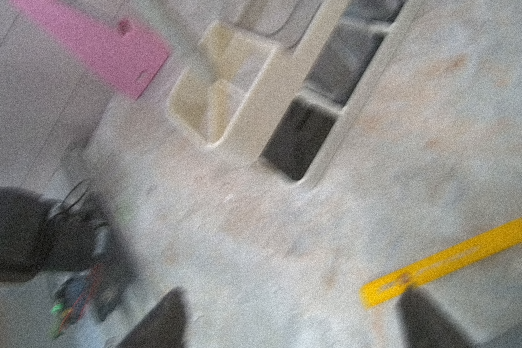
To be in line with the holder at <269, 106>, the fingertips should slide 0.7 inches to the left.
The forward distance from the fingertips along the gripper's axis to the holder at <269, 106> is 4.2 inches.
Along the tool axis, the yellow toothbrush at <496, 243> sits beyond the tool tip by 2.6 inches.
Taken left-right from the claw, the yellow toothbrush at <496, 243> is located 4.7 inches to the right.
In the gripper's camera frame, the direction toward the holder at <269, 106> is up.
